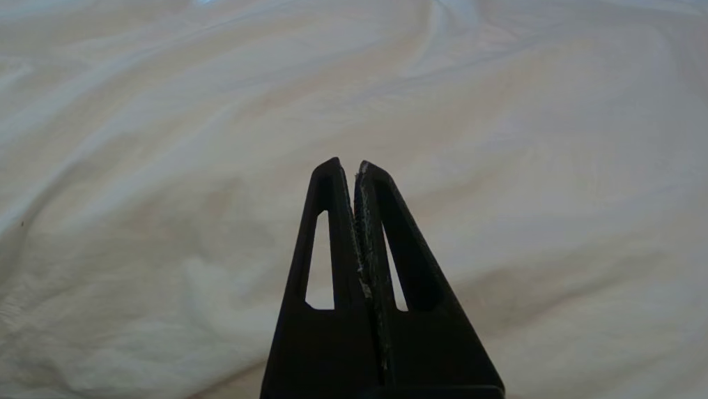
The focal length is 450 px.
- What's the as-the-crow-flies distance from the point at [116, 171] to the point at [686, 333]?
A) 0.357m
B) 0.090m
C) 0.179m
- A
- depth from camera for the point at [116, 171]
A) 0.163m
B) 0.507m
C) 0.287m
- C
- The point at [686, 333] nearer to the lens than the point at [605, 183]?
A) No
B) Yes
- B
